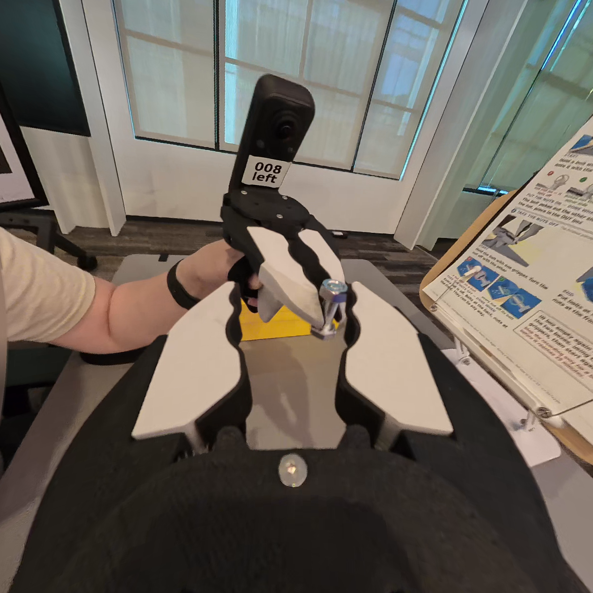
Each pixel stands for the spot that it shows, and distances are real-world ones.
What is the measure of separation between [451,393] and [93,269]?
2285mm

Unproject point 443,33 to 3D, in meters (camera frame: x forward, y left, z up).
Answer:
(2.478, -1.460, 2.622)

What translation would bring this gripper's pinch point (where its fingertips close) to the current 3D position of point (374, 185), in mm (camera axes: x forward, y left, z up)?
(2963, -972, 1381)

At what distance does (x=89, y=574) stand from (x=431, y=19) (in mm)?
3822

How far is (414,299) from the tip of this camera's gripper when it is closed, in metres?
2.334

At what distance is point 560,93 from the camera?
3.183m

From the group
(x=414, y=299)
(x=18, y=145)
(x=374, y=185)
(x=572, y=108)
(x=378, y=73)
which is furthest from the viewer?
(x=572, y=108)

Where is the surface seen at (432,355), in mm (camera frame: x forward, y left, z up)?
(83, -45, -19)

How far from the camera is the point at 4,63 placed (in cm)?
87.1

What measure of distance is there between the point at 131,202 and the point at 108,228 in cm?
34.2

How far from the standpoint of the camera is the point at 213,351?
0.084 m

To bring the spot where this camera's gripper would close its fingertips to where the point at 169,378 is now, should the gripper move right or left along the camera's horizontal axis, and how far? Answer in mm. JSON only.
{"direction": "left", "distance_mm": 36}

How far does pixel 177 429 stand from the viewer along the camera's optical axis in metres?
0.061

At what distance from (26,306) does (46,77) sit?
3.986 feet

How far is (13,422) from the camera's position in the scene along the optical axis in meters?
0.426

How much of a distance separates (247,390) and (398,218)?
385.9 centimetres

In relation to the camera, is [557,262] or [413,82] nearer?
[557,262]

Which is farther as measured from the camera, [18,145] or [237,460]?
[18,145]

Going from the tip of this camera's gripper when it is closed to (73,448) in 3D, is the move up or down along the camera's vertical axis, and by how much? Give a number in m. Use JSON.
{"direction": "down", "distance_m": 0.041}

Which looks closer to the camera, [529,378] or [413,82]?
[529,378]

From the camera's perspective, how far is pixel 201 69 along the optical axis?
2.136 metres

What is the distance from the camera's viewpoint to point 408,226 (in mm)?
3356

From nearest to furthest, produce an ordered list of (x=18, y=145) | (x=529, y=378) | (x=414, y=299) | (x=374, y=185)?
(x=529, y=378)
(x=18, y=145)
(x=414, y=299)
(x=374, y=185)

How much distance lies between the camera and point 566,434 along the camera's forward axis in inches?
10.91

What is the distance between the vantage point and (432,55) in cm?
256.1

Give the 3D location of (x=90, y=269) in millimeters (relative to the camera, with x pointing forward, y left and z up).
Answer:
(1761, 1461, 193)

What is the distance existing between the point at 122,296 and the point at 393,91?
3.424m
